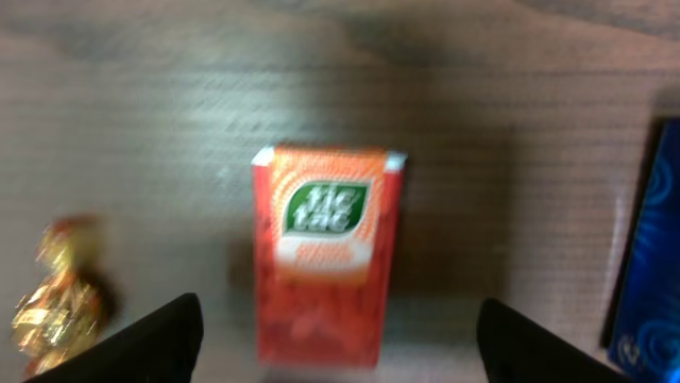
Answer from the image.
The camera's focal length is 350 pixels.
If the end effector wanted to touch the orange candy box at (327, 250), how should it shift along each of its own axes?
Head 0.2 centimetres to the left, 1.9 centimetres up and 0.6 centimetres forward.
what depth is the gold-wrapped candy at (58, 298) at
About 10.2 centimetres from the camera.
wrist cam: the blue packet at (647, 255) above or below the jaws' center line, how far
Target offset 1.4 centimetres up.
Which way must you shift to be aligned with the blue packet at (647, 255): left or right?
Pretty sure it's right.
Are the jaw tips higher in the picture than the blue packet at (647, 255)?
No.
